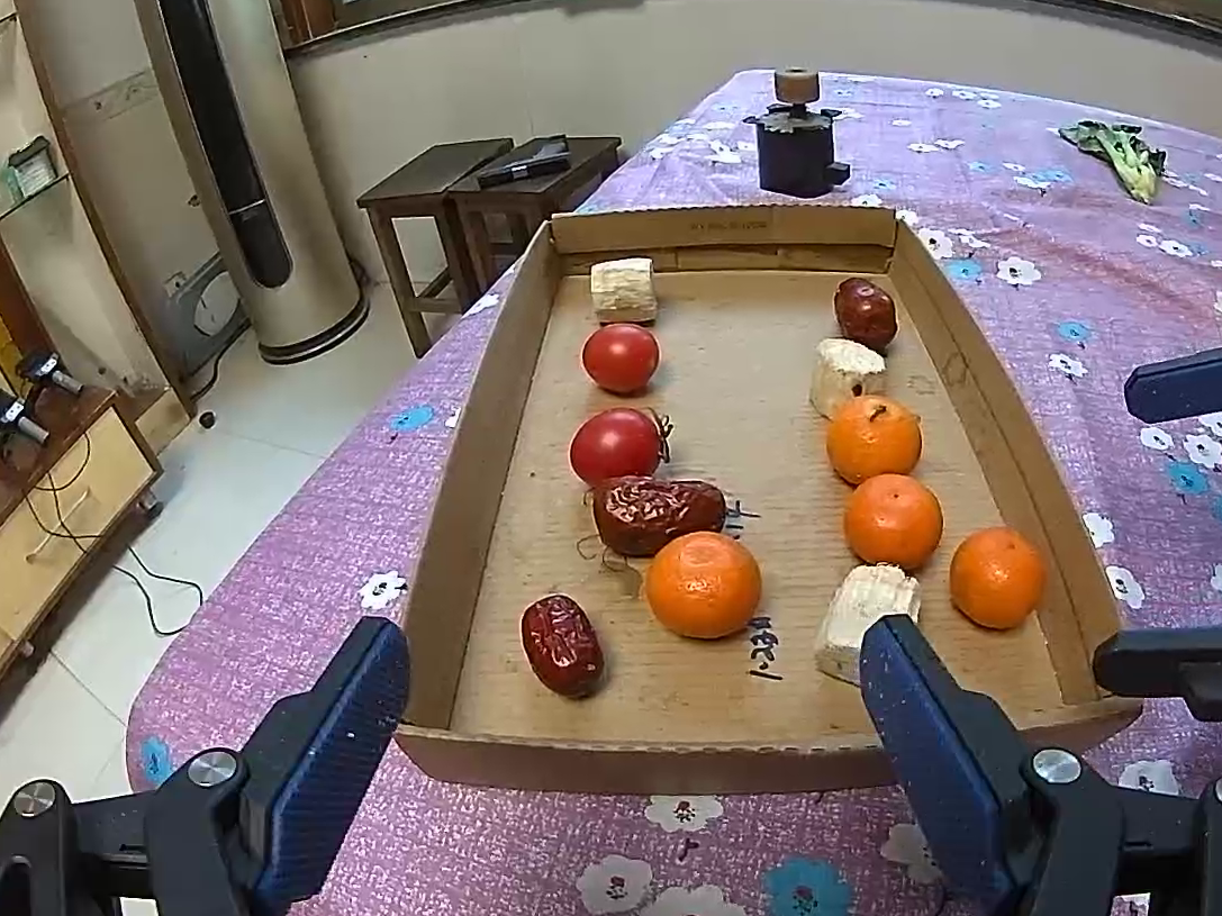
(1) How far apart, point to point, are the wooden knob at [795, 84] and the shallow cardboard tray at [745, 282] in inches? A rough figure will do. Format: JSON
Solution: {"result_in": 7}
(2) Is the wrinkled dark red date at [558, 637]'s width bigger than 2 inches? Format: JSON
Solution: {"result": false}
